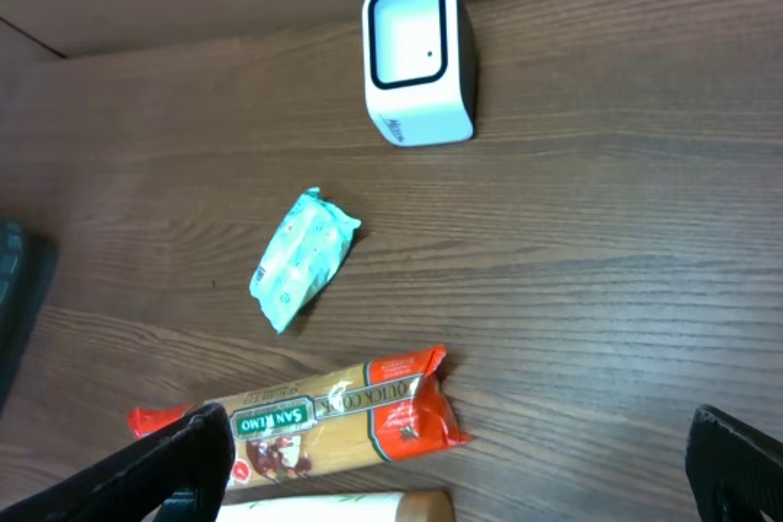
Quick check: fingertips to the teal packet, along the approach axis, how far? To be level with the teal packet, the gripper must still advance 331 millimeters.
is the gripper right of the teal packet Yes.
